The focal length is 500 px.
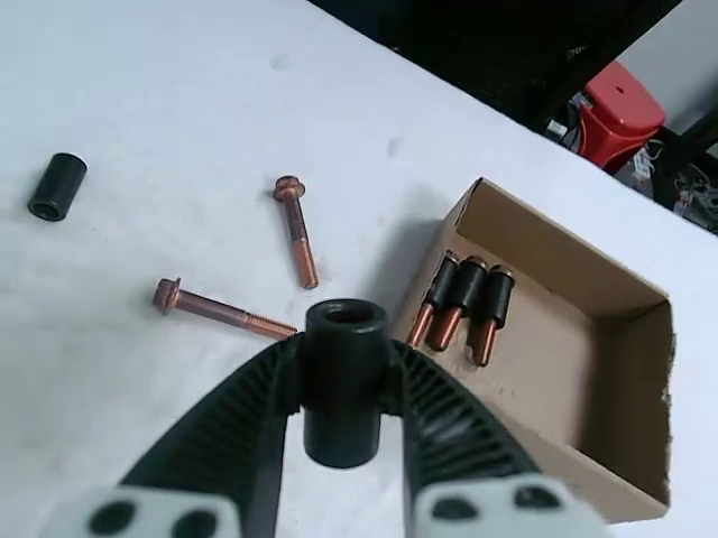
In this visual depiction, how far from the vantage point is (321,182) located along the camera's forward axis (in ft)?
1.109

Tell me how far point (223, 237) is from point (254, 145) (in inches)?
3.07

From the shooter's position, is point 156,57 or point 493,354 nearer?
point 493,354

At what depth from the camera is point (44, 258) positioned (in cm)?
24.9

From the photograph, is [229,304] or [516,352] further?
[516,352]

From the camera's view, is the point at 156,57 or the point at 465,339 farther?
the point at 156,57

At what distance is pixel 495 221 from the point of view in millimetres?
336

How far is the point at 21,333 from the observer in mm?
227

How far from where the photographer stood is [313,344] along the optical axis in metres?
0.113

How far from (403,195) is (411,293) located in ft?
0.291

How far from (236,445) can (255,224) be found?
22.7 cm

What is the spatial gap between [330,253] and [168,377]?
0.380 ft

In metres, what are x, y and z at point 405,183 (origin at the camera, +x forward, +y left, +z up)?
(0.366, -0.025, 0.062)

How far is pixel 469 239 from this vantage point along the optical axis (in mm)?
354

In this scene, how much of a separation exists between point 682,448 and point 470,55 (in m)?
0.493

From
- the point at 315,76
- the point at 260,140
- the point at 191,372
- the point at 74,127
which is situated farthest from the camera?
the point at 315,76

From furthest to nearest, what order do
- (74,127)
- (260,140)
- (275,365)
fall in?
(260,140) > (74,127) > (275,365)

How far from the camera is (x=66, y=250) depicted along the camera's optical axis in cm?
25.5

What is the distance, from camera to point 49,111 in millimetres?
294

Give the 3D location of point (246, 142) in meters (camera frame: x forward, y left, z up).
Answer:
(0.333, 0.082, 0.083)

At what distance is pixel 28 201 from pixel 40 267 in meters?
0.034

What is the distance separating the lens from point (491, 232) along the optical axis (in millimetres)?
343

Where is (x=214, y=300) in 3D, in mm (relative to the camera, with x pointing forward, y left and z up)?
(259, 80, -16)
